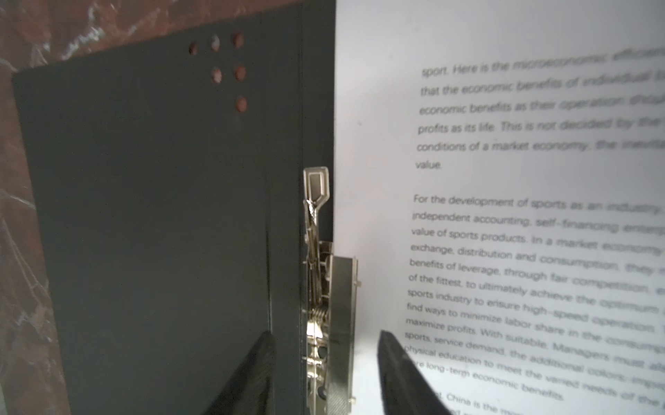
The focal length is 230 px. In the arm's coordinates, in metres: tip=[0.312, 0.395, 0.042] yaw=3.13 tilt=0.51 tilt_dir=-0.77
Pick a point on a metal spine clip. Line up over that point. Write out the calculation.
Metal spine clip: at (324, 287)
Spot straight below the gripper: (337, 314)
Error right in the image ~ -0.007 m
Error up in the image ~ 0.011 m
Image right, in the arm's axes = (cos(yaw), sin(yaw)) = (cos(3.13), sin(3.13)) = (-1.000, 0.012)
Image up, in the arm's axes = (-sin(yaw), cos(yaw)) = (-0.012, -1.000)
Move = error right * image right + error up * image up = -0.007 * (-1.000, 0.012) + 0.011 * (-0.012, -1.000) = (0.007, -0.011) m
Target = tip + move = (0.312, 0.395) + (0.007, -0.011) = (0.319, 0.384) m
Length of the move = sqrt(0.007**2 + (-0.011)**2) = 0.013 m
Already lined up (within 0.02 m)? 0.013 < 0.02, so yes
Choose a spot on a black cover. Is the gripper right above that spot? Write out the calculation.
Black cover: at (162, 215)
Spot straight below the gripper: (337, 314)
Error right in the image ~ -0.116 m
Error up in the image ~ 0.040 m
Image right, in the arm's axes = (cos(yaw), sin(yaw)) = (cos(3.13), sin(3.13)) = (-1.000, 0.012)
Image up, in the arm's axes = (-sin(yaw), cos(yaw)) = (-0.012, -1.000)
Move = error right * image right + error up * image up = -0.116 * (-1.000, 0.012) + 0.040 * (-0.012, -1.000) = (0.116, -0.041) m
Target = tip + move = (0.312, 0.395) + (0.116, -0.041) = (0.428, 0.354) m
Length of the move = sqrt(0.116**2 + (-0.041)**2) = 0.123 m
Lined up (within 0.02 m)? 0.123 >= 0.02, so no
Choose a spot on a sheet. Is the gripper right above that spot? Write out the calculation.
Sheet: at (504, 180)
Spot straight below the gripper: (337, 314)
Error right in the image ~ 0.064 m
Error up in the image ~ 0.061 m
Image right, in the arm's axes = (cos(yaw), sin(yaw)) = (cos(3.13), sin(3.13)) = (-1.000, 0.012)
Image up, in the arm's axes = (-sin(yaw), cos(yaw)) = (-0.012, -1.000)
Move = error right * image right + error up * image up = 0.064 * (-1.000, 0.012) + 0.061 * (-0.012, -1.000) = (-0.065, -0.060) m
Target = tip + move = (0.312, 0.395) + (-0.065, -0.060) = (0.247, 0.335) m
Length of the move = sqrt((-0.065)**2 + (-0.060)**2) = 0.088 m
Lined up (within 0.02 m)? 0.088 >= 0.02, so no
